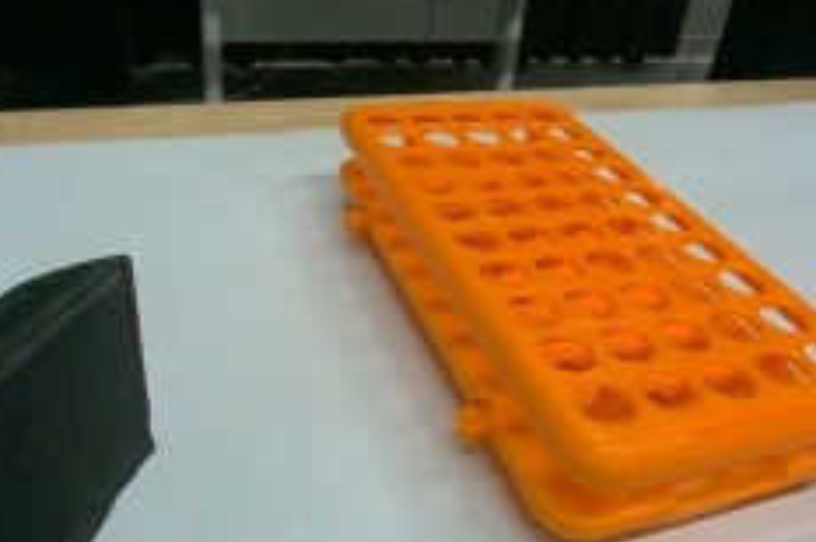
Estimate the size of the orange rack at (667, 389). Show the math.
Physical size ~ 22.4 cm
Edges: (350, 149), (771, 491)
Apparent size = sqrt((771 - 350)**2 + (491 - 149)**2) = 542 px
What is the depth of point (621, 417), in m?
0.222
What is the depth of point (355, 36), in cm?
186.3
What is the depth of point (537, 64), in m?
2.603
